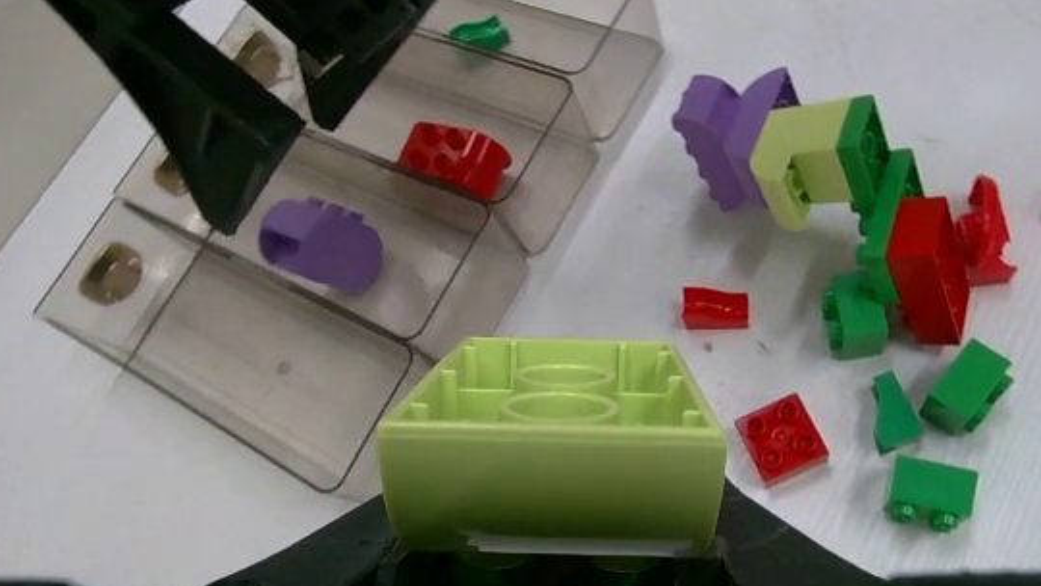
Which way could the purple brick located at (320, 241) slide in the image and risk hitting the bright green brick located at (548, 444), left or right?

right

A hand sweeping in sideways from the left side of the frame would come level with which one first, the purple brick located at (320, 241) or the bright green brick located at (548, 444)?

the purple brick

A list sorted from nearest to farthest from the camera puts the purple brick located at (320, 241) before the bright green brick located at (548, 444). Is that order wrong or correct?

wrong

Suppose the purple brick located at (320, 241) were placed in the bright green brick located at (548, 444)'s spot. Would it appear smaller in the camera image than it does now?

no

